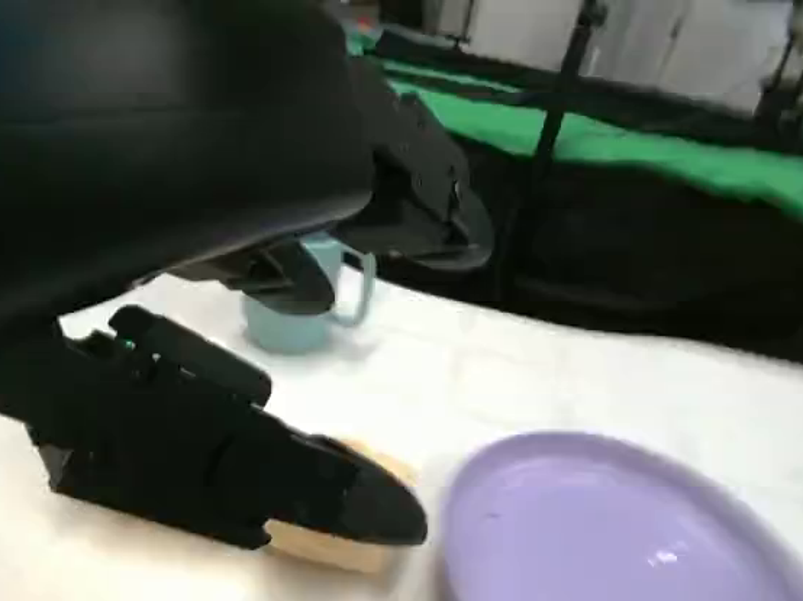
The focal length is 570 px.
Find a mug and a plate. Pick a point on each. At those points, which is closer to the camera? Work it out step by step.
Mug: pixel (289, 333), depth ~ 45.5 cm
Plate: pixel (637, 581), depth ~ 30.6 cm
Depths: 30.6 < 45.5
Answer: plate
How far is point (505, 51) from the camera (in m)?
1.51
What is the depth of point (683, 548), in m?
0.33
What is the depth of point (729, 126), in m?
0.98
